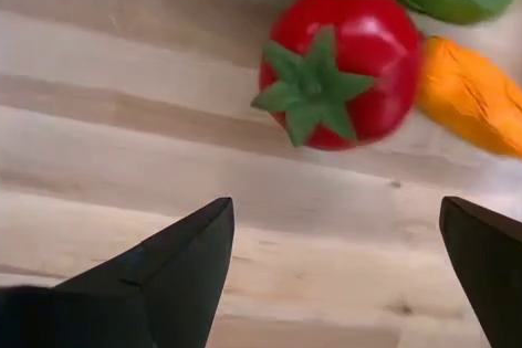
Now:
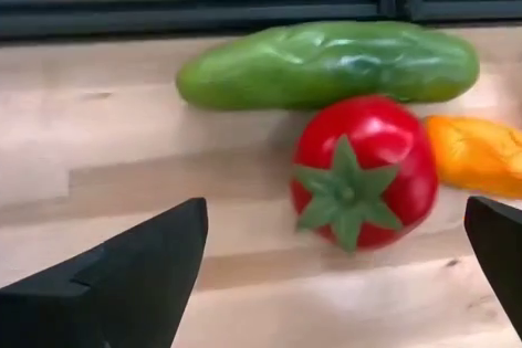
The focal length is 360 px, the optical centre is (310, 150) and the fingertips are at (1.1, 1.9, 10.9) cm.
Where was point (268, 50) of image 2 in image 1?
out of view
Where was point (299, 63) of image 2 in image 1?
out of view
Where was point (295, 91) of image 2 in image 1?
out of view
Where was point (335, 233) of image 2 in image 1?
[288, 123]
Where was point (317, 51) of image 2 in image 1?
out of view
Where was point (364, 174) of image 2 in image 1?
[336, 74]
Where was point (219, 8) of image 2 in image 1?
out of view
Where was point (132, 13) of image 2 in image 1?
out of view
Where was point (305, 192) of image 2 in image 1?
[271, 72]
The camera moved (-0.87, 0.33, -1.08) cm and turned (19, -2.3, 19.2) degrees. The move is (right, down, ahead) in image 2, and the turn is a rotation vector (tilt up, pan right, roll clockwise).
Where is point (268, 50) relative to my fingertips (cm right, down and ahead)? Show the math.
Match in image 1: out of view, so can't triangulate
Estimated depth ≈ 17.3 cm
Right of the camera = (x - centre x) × depth / focal length = (268 - 310) × 17.3 / 360 = -2.0 cm
Down from the camera = (y - centre y) × depth / focal length = (50 - 150) × 17.3 / 360 = -4.8 cm
Offset = (right, down, depth) - fingertips = (-2.0, -4.8, 17.3) - (1.1, 1.9, 10.9) = (-3.1, -6.7, 6.4) cm
Between the fingers? no
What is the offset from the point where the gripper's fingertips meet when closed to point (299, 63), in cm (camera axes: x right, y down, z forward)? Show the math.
Match in image 1: out of view, so can't triangulate
Estimated depth ≈ 17.3 cm
Right of the camera = (x - centre x) × depth / focal length = (299 - 310) × 17.3 / 360 = -0.5 cm
Down from the camera = (y - centre y) × depth / focal length = (63 - 150) × 17.3 / 360 = -4.2 cm
Offset = (right, down, depth) - fingertips = (-0.5, -4.2, 17.3) - (1.1, 1.9, 10.9) = (-1.6, -6.1, 6.4) cm
Between the fingers? no
